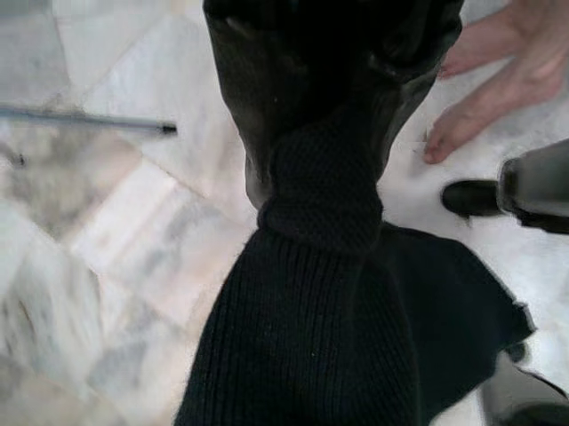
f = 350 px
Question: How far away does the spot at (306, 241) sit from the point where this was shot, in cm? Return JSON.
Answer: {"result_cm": 6.2}

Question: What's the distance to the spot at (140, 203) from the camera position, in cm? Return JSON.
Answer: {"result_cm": 81.4}

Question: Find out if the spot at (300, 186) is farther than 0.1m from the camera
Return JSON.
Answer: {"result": false}

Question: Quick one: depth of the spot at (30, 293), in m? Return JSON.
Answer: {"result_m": 0.881}

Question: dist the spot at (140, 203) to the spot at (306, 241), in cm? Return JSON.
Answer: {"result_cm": 82.3}

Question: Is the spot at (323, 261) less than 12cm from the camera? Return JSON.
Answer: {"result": true}

